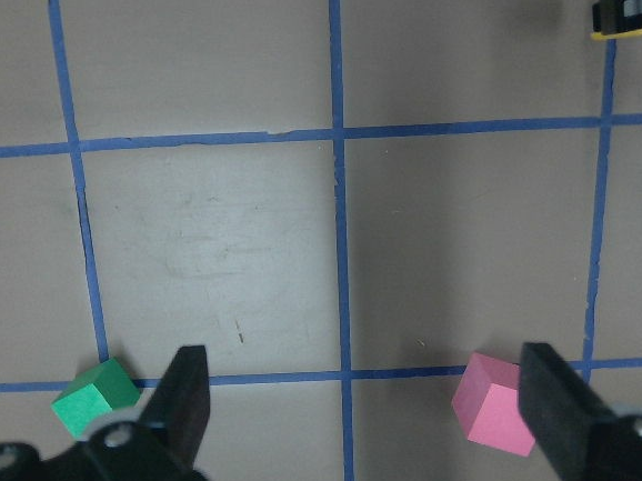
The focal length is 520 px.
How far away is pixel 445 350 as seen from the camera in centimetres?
51.6

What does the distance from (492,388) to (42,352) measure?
0.432m

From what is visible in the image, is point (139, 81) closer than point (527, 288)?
Yes

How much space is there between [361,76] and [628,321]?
352mm

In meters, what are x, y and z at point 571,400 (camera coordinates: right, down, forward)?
(0.054, 0.035, 0.113)

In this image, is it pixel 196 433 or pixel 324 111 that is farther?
pixel 324 111

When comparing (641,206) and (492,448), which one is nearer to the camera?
(641,206)

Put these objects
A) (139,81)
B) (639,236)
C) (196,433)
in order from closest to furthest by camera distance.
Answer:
(196,433) < (139,81) < (639,236)

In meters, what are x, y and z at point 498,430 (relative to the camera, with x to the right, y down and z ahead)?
(0.158, 0.170, 0.466)

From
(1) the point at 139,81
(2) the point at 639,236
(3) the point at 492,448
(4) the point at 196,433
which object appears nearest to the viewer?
(4) the point at 196,433

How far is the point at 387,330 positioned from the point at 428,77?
241 mm

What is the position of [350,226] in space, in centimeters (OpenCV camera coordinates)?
(2.8, -1.4, 48.6)

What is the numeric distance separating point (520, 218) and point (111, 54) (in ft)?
1.299

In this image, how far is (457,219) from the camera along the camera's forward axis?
1.586 ft

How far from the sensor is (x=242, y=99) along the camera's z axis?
45.8cm

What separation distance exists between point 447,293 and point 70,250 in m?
0.361

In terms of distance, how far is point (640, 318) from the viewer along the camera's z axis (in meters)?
0.506

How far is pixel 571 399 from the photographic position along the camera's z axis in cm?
11.3

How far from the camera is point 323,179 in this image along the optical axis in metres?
0.475

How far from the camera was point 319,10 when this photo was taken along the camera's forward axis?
440mm

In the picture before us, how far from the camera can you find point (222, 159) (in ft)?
1.548

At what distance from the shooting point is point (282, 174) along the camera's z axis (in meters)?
0.475

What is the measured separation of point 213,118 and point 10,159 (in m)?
0.191
